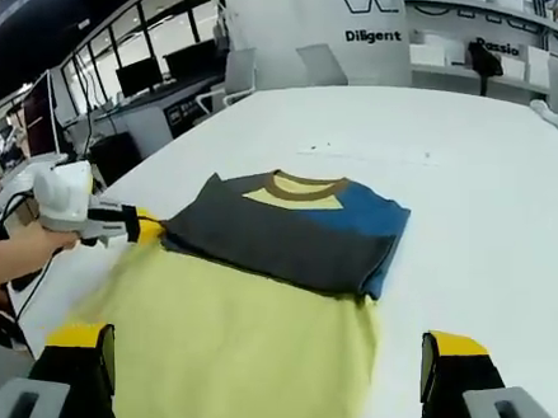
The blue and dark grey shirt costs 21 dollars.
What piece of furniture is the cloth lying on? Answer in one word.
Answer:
Table
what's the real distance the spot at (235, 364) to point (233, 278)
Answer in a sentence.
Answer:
My estimate is 0.10 m.
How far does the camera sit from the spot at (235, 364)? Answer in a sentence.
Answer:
The spot at (235, 364) sits about 0.21 m away.
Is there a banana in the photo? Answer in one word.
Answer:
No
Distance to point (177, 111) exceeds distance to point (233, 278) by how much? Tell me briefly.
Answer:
1.78 m.
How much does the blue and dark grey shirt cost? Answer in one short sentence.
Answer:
The shirt costs 21 dollars.
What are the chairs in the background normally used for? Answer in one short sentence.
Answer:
They are normally used for sitting on.
